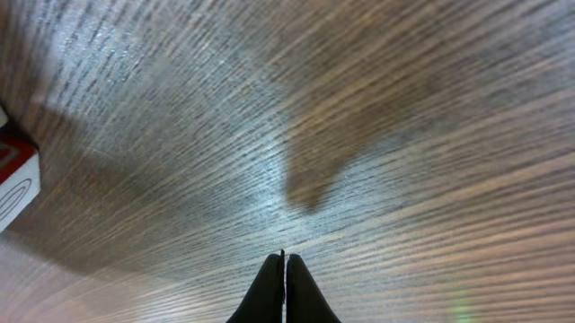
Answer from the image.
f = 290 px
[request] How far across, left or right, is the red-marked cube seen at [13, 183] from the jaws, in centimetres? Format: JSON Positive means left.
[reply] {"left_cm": 8.8}
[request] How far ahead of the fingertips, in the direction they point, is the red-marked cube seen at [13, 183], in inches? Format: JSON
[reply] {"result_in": 0.4}
